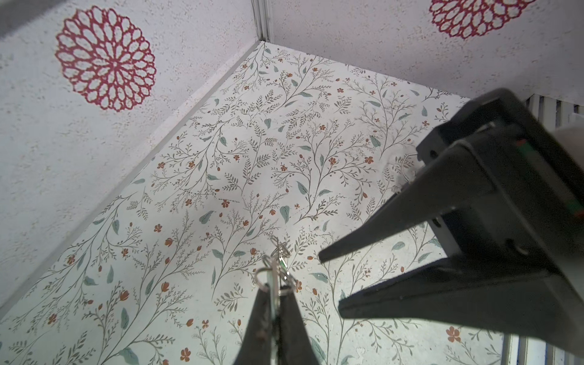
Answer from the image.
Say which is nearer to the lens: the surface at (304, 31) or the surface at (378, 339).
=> The nearer to the camera, of the surface at (304, 31) and the surface at (378, 339), is the surface at (378, 339).
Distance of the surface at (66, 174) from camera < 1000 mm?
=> yes
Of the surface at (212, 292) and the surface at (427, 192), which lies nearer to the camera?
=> In the comparison between the surface at (212, 292) and the surface at (427, 192), the closer to the camera is the surface at (427, 192).
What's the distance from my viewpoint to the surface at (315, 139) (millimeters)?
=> The distance from the camera to the surface at (315, 139) is 474 mm.
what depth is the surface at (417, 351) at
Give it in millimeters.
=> Measured from the camera, the surface at (417, 351) is 289 mm away.
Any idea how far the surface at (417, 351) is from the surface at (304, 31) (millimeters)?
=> The segment joining the surface at (417, 351) and the surface at (304, 31) has a length of 766 mm.
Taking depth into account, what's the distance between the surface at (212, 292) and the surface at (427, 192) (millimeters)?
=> As the crow flies, the surface at (212, 292) to the surface at (427, 192) is 360 mm.
